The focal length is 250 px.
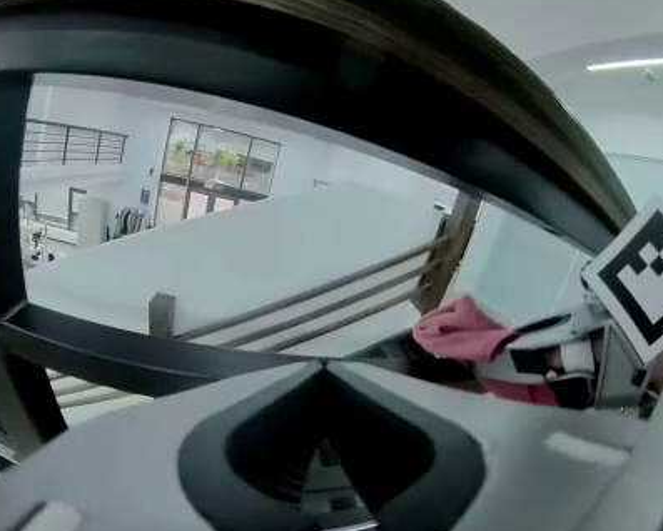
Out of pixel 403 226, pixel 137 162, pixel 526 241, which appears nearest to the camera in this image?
pixel 403 226

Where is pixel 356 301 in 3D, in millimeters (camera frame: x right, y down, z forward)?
(173, 250, 1743)

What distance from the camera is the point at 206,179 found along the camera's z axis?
20.362 feet

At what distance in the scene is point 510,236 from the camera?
9.735ft

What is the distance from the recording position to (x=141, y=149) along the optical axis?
17.141 ft

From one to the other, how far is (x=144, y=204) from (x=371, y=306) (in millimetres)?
6863

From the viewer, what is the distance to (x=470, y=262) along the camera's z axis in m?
3.149

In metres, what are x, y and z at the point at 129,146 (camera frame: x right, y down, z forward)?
(-5.311, -3.048, 5.080)

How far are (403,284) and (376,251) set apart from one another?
0.353 meters

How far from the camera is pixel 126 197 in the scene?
5480 mm

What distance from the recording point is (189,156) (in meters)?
5.871

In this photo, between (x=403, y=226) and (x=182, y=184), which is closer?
(x=403, y=226)

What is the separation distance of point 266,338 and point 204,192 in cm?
606.6

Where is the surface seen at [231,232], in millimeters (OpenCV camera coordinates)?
(-597, -189, 1429)

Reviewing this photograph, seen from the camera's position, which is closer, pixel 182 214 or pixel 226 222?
pixel 226 222

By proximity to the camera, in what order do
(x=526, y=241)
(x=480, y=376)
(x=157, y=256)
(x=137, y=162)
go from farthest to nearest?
(x=137, y=162)
(x=526, y=241)
(x=157, y=256)
(x=480, y=376)

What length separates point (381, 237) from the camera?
1665 millimetres

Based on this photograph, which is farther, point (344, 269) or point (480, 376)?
point (344, 269)

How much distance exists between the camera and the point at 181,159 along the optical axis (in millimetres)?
5836

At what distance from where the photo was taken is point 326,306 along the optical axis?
170.5 centimetres

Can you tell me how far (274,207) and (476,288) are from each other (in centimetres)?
309.4

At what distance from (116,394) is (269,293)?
61.80 inches

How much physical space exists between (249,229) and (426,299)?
1.348 meters
